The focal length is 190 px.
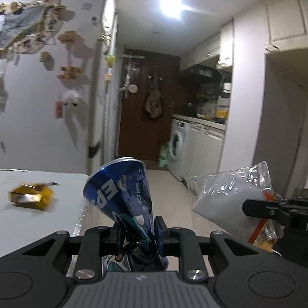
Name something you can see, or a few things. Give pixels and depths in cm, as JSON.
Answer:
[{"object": "desk", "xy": [15, 234], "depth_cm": 23.8}, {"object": "yellow wrapper", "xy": [32, 196], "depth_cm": 33.4}, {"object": "crushed blue can", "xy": [119, 191], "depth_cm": 10.8}]

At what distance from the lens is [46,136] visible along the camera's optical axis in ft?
3.172

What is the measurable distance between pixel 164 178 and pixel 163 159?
559mm

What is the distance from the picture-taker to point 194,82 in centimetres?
295.6

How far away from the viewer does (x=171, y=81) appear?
3.073 meters

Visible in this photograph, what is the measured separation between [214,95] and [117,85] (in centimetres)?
145.1

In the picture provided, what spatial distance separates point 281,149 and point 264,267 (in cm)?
143.5

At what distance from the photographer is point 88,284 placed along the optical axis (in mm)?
50

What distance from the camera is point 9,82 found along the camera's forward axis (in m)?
0.828

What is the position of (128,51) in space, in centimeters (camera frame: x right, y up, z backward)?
(-38.0, 170.0, -271.9)

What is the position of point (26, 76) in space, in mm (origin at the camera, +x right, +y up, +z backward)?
(-731, 488, -849)

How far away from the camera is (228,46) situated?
146.2 centimetres

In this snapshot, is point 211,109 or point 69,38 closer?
point 69,38

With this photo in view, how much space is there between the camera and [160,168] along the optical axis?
310.0cm

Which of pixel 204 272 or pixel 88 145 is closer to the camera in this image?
pixel 204 272

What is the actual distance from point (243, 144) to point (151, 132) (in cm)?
207.6

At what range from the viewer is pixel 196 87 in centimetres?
315.2

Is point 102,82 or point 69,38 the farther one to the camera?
point 102,82
